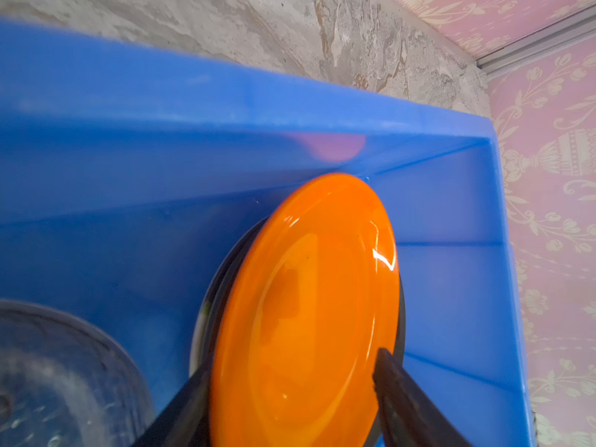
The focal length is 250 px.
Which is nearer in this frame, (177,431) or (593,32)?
(177,431)

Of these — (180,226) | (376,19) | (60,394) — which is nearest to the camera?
(60,394)

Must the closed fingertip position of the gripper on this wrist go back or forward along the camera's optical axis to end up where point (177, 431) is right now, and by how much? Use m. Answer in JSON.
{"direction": "back", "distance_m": 0.032}

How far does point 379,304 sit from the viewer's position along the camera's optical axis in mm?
147

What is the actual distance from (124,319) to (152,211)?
45 millimetres

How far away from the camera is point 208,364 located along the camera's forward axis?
8.5 cm

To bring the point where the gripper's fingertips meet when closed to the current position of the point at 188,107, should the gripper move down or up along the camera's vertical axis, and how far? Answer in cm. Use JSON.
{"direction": "up", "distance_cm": 6.8}

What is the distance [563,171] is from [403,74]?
1.439 ft

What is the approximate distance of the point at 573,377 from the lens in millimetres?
514

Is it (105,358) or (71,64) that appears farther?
(105,358)

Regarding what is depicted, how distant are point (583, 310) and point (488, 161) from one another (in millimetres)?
582

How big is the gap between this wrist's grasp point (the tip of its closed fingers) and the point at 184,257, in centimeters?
7.3

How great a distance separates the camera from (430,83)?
1.092ft

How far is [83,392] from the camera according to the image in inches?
3.56

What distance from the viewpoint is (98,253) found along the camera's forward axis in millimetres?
104

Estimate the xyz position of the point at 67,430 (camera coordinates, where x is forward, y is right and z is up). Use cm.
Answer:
(9.0, -8.1, -6.8)

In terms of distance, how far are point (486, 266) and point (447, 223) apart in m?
0.036

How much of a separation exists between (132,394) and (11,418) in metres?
0.034

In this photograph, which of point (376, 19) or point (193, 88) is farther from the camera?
point (376, 19)

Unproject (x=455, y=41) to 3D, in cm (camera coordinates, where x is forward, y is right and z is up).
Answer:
(43.8, 28.0, 30.4)

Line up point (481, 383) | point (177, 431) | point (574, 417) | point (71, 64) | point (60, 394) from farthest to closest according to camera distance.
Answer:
point (574, 417) → point (481, 383) → point (60, 394) → point (177, 431) → point (71, 64)

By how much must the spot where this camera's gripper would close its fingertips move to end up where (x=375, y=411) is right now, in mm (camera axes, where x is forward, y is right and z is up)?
(36, 40, -43)

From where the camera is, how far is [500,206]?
160 millimetres

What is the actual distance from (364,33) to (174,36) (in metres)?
0.192

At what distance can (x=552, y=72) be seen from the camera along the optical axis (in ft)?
1.532

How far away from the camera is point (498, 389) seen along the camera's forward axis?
17.7cm

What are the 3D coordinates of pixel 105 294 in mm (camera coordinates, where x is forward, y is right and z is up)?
(105, -80, -27)
